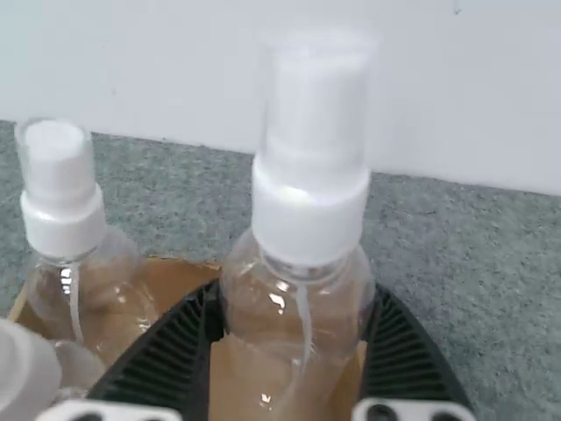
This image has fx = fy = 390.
Where along the depth axis is the point at (323, 317), counting from the camera? Roughly is fine. Reply in plain English.
Estimated at 11 centimetres.
Report the depth value at the point at (404, 104). Roughly is fine. Reply in plain English.
About 28 centimetres from the camera.
Farther one, the point at (400, 316) or the point at (123, 90)? Reply in plain English.
The point at (123, 90), it's more distant.
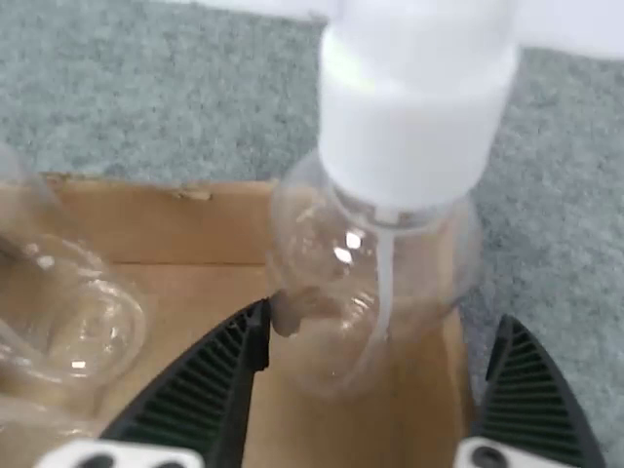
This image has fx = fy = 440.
Where along the depth axis is the point at (529, 258), counting from the camera? Roughly is fine. Reply in plain English.
Estimated at 18 centimetres.
Report the depth value at the point at (546, 69). Roughly is fine. Reply in plain English.
About 23 centimetres from the camera.
Farther one, the point at (250, 134) or the point at (311, 29)? Reply in plain English.
The point at (311, 29), it's more distant.
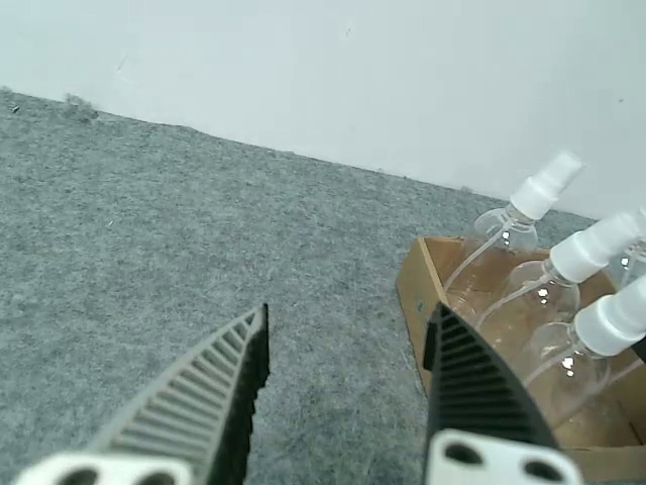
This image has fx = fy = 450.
Where along the depth axis is the white wall @ (324, 71), counting from the camera? Roughly is fine. Reply in plain English.
Estimated at 44 centimetres.
Report the depth value at the point at (200, 385). Roughly is fine. Reply in plain English.
About 9 centimetres from the camera.
Farther one, the point at (378, 209) or the point at (358, 305)? Reply in plain English.
The point at (378, 209), it's more distant.
